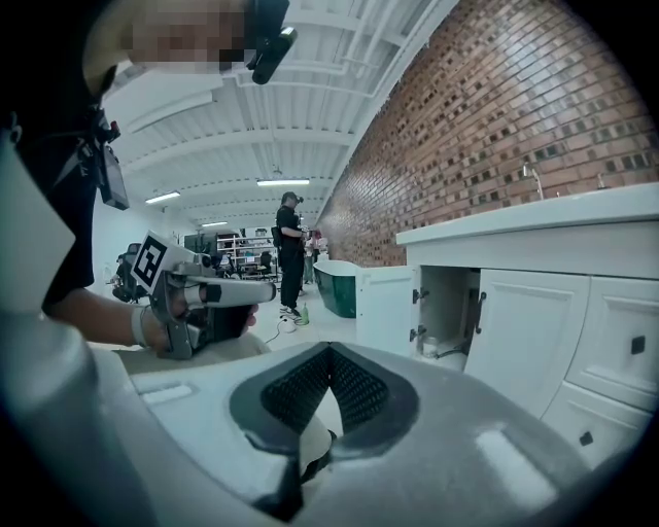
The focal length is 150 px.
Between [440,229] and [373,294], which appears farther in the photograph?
[373,294]

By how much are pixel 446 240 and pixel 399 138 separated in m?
1.356

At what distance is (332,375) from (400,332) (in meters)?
0.639

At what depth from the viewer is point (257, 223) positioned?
5151mm

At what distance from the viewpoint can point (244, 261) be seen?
16.915ft

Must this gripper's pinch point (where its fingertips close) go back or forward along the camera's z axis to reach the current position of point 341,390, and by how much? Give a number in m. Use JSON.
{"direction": "back", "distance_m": 0.025}

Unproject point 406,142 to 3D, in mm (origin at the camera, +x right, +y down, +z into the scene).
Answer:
(673, -1082, 1113)

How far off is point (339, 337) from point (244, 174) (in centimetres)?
393.7

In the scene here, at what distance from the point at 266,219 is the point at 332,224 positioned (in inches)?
105.82

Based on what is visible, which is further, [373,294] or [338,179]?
[338,179]

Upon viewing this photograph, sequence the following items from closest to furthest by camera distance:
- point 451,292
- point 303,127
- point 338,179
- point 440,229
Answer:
point 440,229
point 451,292
point 303,127
point 338,179

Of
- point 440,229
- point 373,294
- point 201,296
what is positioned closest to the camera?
point 201,296

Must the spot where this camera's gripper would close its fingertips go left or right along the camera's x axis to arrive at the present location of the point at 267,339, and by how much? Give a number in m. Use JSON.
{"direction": "left", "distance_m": 0.581}

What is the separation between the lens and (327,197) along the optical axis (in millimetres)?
4159

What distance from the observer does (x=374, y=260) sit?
1941 mm

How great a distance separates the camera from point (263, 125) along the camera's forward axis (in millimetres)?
1866

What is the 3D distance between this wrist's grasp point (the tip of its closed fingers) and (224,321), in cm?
16.1

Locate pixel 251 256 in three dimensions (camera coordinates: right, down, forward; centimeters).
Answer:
(-283.1, -22.7, 521.9)

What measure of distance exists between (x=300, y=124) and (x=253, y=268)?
461.5cm

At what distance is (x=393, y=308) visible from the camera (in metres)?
0.599

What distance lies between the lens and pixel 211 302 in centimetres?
14.7

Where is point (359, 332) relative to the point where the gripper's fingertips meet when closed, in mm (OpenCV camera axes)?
(121, 224, 475)

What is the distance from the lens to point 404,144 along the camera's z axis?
1.147 meters

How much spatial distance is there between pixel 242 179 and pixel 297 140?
201.8cm

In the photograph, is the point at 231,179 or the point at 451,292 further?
the point at 231,179

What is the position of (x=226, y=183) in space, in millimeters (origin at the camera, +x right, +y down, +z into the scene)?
(-2675, -2027, 3285)

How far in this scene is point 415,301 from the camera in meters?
0.610
